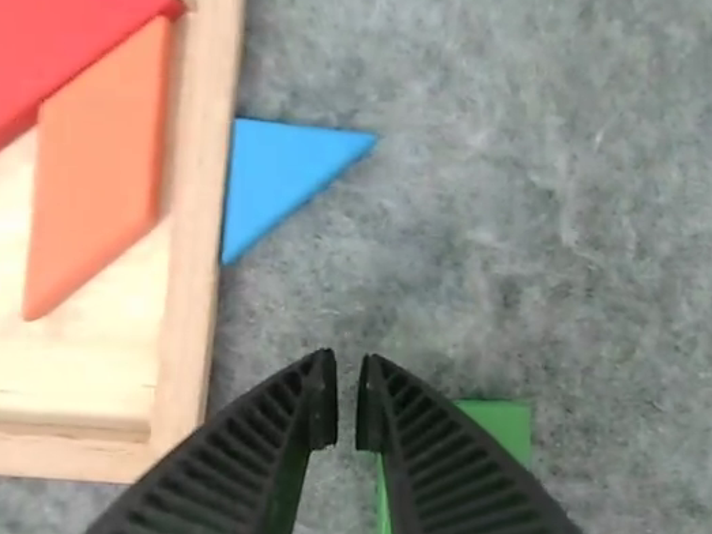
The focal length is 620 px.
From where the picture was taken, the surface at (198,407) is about 14.3 cm away.
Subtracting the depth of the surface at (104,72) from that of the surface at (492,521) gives -5.7 cm.
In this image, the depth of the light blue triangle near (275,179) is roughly 14.7 cm.
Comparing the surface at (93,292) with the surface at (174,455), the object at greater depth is the surface at (93,292).
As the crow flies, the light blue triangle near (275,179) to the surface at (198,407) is 5.6 cm.
